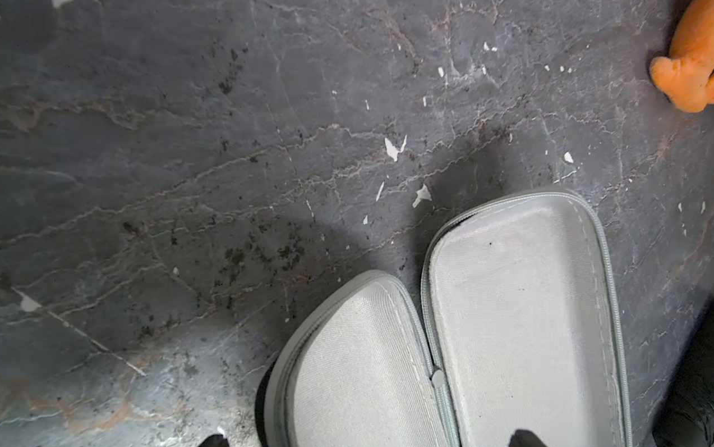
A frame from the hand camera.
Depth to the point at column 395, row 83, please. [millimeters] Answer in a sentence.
The distance from the camera to the point at column 395, row 83 is 159 mm.
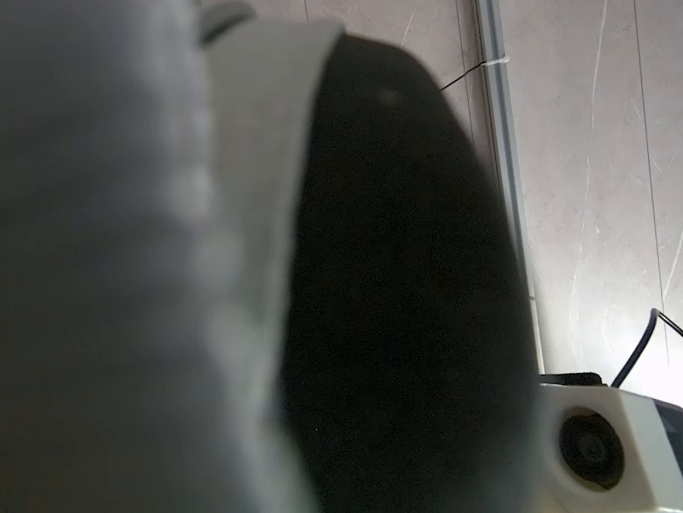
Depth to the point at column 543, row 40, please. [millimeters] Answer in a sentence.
The distance from the camera to the point at column 543, row 40 is 671 mm.
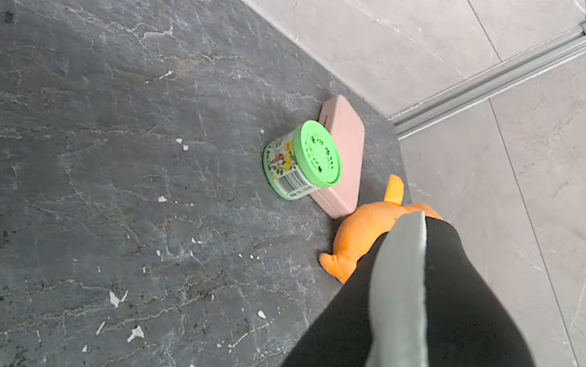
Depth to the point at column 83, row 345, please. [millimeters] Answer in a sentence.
The distance from the camera to the point at column 83, row 345 is 292 mm.
